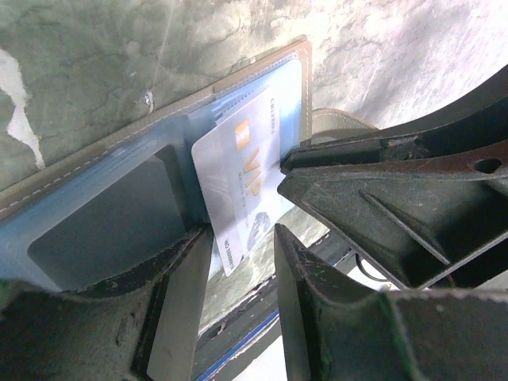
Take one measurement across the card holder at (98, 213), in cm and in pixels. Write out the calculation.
Real span ~ 4.5 cm
Edges: (134, 123), (189, 227)
Span in pixels = sqrt((189 - 134)**2 + (227 - 123)**2) = 118 px
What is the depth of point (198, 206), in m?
0.125
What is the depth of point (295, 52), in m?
0.140
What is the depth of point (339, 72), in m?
0.175
